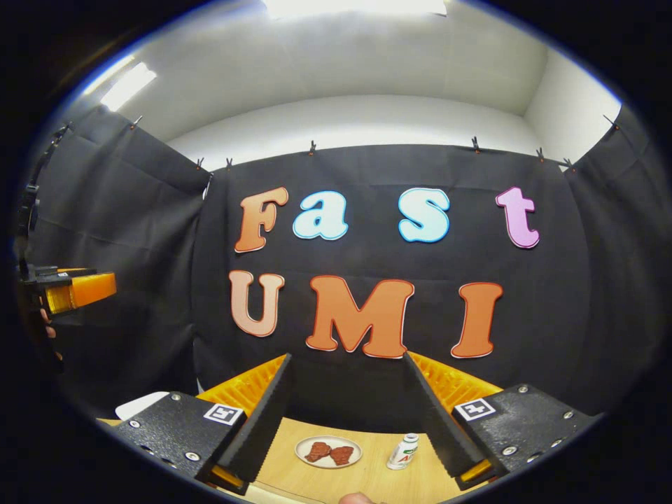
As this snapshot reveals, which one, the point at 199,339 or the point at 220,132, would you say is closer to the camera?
the point at 199,339

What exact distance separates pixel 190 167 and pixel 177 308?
95.0 cm

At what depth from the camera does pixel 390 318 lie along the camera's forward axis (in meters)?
0.714

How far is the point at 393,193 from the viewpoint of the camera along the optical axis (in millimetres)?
853

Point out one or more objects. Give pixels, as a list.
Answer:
- small bottle (404, 451)

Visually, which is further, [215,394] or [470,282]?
[470,282]

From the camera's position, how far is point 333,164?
3.242 feet

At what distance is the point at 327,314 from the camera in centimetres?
77.0

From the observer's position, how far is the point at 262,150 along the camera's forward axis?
1316 mm

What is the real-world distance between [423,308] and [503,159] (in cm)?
90.8

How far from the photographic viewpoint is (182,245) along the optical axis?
1024 mm

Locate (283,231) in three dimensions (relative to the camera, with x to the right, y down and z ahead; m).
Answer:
(-0.223, -0.100, 0.938)

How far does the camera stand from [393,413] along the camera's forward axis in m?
0.612

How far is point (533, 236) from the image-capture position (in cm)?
64.5

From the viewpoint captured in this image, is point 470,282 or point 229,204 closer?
point 470,282

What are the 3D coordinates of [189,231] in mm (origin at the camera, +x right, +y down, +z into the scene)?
(-840, -138, 1085)

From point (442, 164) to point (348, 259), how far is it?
632 mm

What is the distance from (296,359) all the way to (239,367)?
34.7cm
